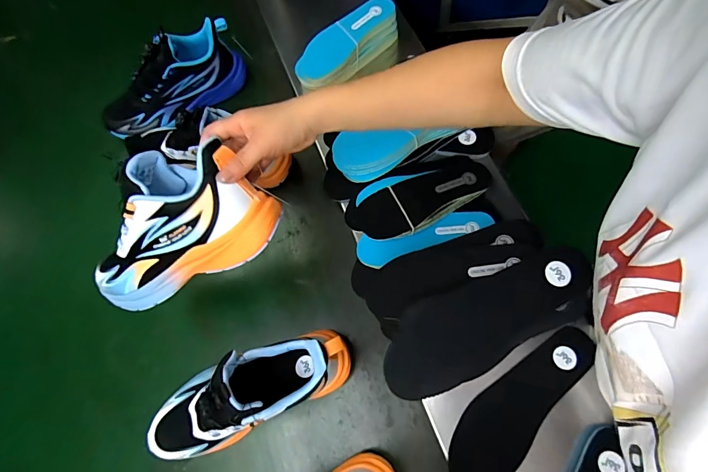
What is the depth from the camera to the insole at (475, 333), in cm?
41.1
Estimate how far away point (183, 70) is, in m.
0.594
